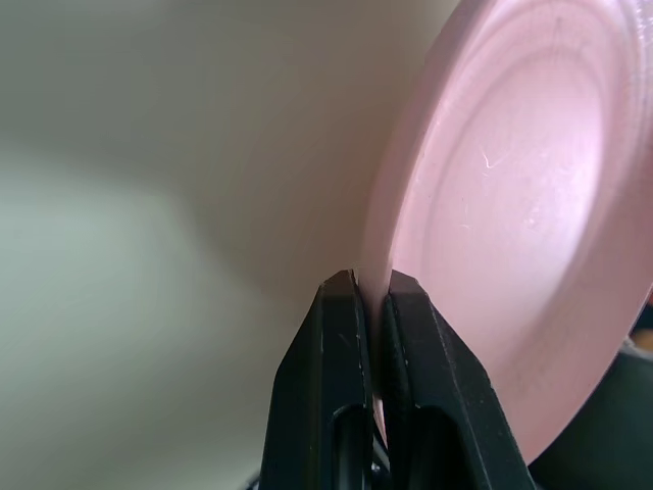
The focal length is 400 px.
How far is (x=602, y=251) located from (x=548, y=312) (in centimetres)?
4.0

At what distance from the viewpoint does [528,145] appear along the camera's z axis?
13.7 centimetres

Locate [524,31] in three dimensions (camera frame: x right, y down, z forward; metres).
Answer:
(0.056, -0.062, 0.111)

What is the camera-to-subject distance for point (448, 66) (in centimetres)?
7.0

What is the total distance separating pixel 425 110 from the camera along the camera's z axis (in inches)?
2.77

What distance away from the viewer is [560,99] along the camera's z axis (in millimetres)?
142

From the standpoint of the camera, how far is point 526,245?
16.0cm

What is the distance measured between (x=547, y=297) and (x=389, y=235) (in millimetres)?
148

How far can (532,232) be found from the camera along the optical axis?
6.25 inches

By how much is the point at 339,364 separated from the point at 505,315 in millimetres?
128

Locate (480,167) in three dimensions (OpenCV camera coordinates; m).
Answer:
(0.047, -0.025, 0.123)

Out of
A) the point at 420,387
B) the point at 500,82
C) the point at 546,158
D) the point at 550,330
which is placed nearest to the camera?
the point at 420,387

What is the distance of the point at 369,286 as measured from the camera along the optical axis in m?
0.080

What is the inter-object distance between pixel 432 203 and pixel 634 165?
13.6 cm

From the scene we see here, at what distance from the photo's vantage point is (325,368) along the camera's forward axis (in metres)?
0.064

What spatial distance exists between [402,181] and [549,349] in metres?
0.158

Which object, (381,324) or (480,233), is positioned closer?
(381,324)

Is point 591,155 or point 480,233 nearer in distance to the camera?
point 480,233

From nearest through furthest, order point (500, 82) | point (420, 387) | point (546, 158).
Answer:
point (420, 387) < point (500, 82) < point (546, 158)

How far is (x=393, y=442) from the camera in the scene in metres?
0.068

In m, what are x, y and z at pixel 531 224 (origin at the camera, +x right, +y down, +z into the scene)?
(0.079, -0.010, 0.156)

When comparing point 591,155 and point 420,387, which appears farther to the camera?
point 591,155

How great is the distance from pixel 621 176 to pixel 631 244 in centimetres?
3.4
